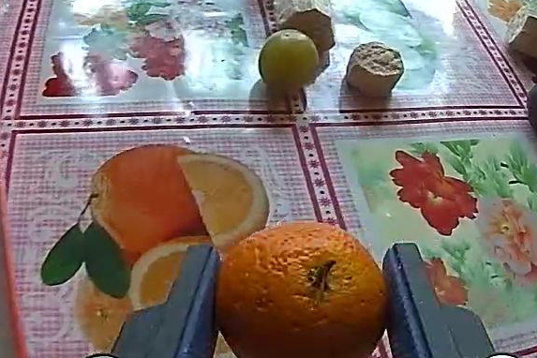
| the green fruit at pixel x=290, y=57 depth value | 9.6 inches |
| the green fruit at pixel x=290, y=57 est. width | 1.0 inches |
